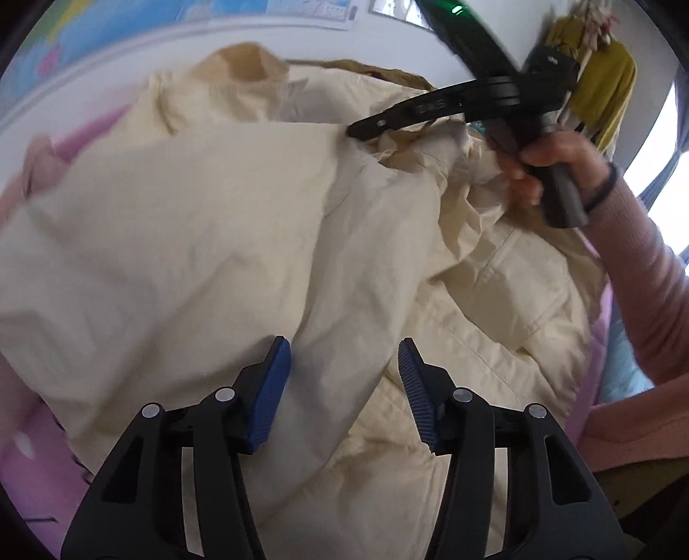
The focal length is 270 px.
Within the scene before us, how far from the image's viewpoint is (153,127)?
0.157 metres

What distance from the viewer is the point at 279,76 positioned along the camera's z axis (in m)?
0.203

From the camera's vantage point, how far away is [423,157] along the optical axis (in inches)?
6.93

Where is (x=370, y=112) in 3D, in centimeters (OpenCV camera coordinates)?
(3.0, -20.7, 28.4)

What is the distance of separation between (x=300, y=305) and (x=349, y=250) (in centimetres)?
3.8

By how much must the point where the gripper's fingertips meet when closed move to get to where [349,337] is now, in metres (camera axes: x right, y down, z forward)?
(0.002, -0.008, -0.011)

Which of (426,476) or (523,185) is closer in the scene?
(426,476)

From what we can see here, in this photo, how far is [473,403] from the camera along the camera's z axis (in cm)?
6.8

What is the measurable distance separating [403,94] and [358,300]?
0.311m

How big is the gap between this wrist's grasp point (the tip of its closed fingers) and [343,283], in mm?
32

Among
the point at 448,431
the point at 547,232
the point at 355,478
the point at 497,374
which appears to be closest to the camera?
the point at 448,431

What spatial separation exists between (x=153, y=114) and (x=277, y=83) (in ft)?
0.401

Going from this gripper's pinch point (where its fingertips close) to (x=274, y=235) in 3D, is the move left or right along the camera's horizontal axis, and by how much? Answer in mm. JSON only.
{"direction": "left", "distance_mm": 38}

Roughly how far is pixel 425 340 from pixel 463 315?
4.3 centimetres

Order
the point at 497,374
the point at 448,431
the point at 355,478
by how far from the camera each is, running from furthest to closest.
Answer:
1. the point at 497,374
2. the point at 355,478
3. the point at 448,431

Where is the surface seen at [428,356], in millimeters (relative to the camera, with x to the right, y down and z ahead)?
(47, 44, 142)

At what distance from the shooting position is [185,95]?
164mm

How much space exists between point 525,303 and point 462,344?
0.059 metres

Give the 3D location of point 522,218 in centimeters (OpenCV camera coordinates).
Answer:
(17.3, -5.9, 21.3)

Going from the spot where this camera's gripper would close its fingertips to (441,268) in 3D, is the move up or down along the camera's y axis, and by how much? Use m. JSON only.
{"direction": "up", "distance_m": 0.041}

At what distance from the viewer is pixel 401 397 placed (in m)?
0.128

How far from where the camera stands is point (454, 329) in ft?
0.517

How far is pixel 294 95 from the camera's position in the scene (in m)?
0.228

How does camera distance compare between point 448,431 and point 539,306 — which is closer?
point 448,431

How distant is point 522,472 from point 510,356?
125 mm

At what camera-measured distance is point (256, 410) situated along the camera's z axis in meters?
0.070
